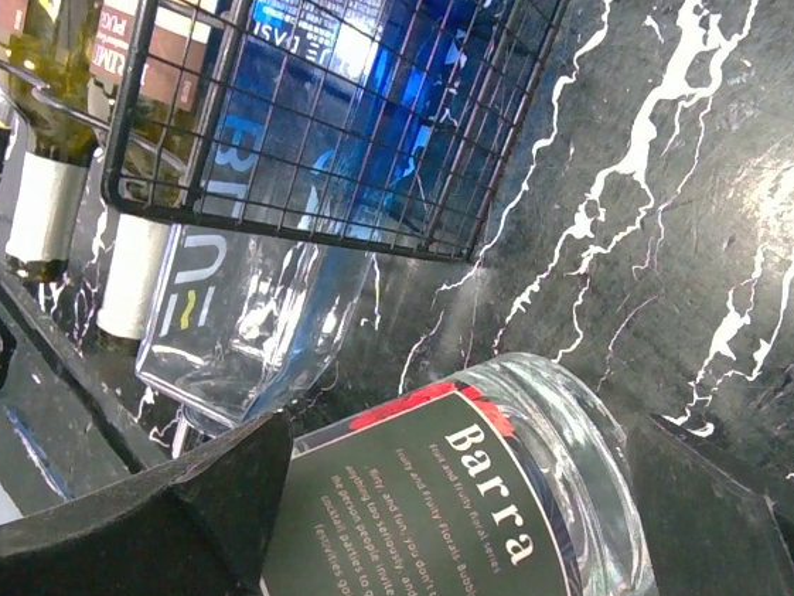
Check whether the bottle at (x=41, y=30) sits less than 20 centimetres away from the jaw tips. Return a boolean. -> False
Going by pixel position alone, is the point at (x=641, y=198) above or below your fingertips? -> Above
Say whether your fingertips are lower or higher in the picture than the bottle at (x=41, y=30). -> Lower
